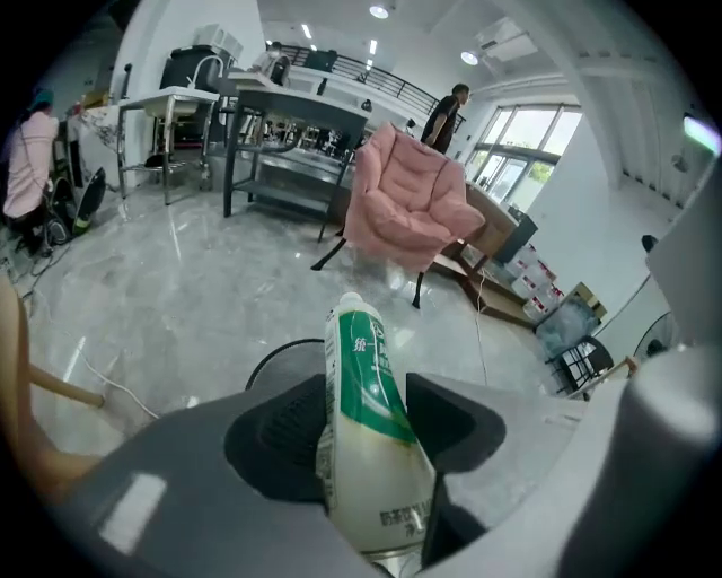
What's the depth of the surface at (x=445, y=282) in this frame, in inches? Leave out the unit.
55
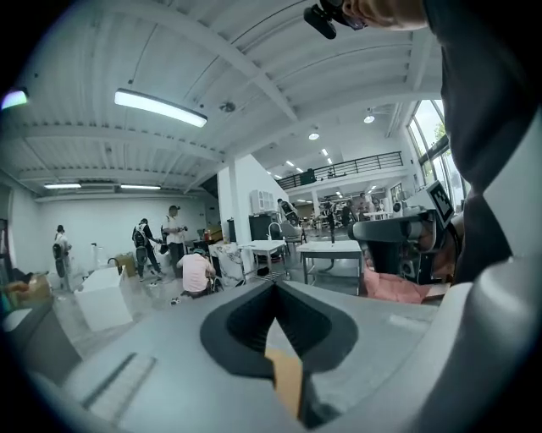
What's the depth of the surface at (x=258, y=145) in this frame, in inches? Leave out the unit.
88
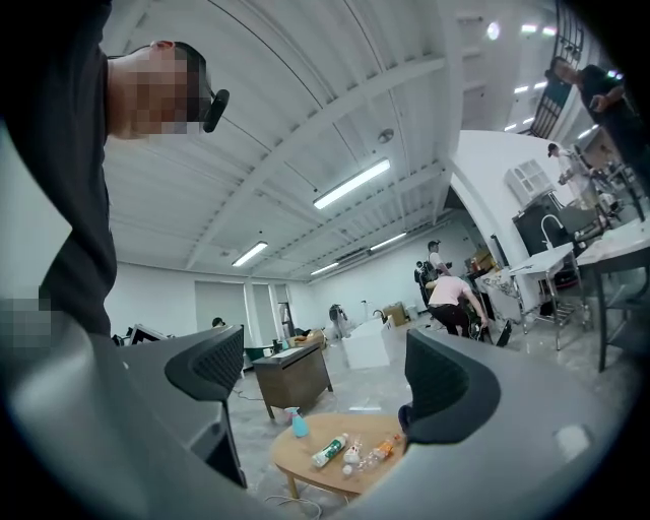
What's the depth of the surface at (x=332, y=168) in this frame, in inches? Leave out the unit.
77
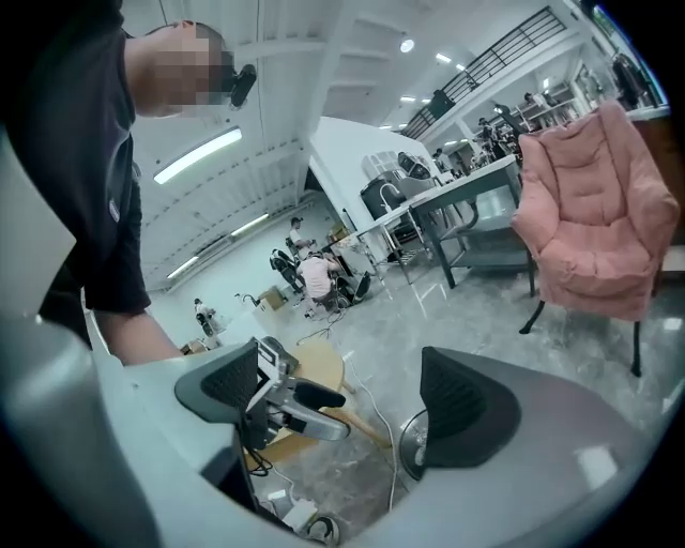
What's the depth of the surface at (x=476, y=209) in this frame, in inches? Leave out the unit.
34
